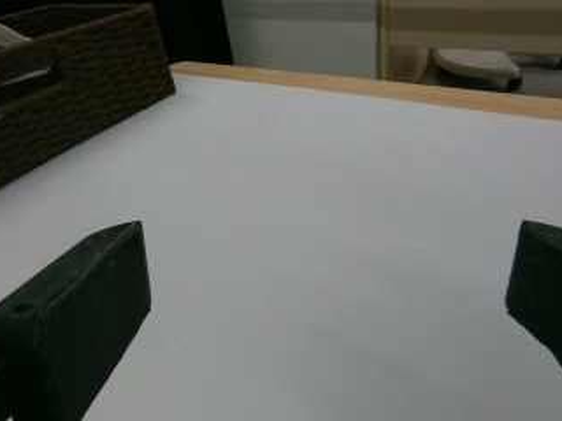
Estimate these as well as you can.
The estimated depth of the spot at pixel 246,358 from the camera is 22.1 centimetres.
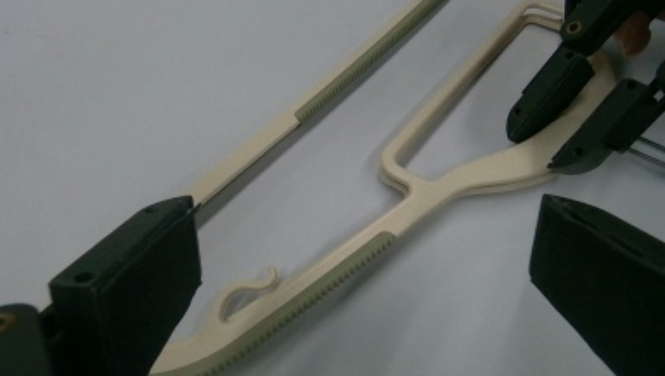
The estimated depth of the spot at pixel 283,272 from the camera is 15.0 centimetres.
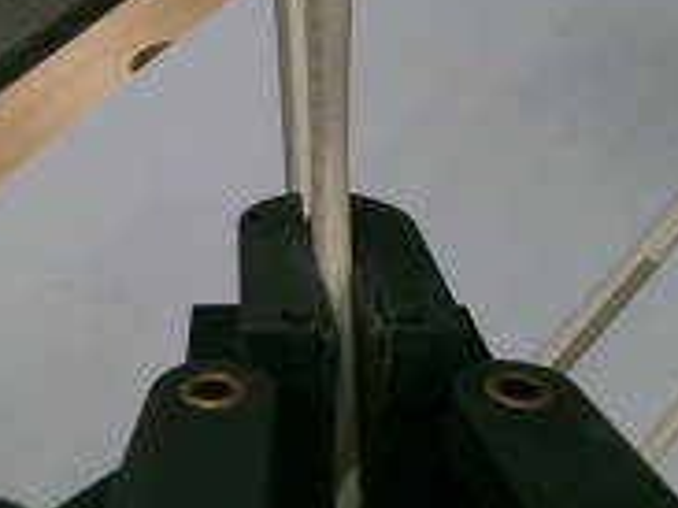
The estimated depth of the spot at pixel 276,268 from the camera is 9.1 centimetres.
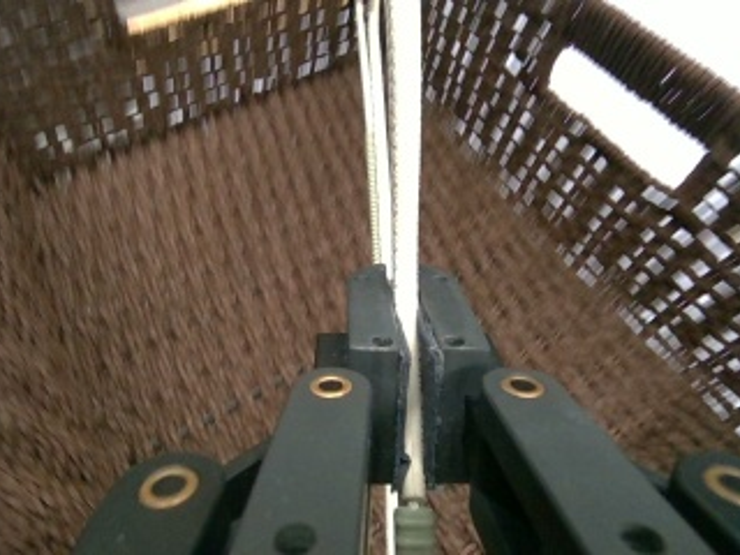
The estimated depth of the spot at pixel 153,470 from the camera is 5.9 centimetres.
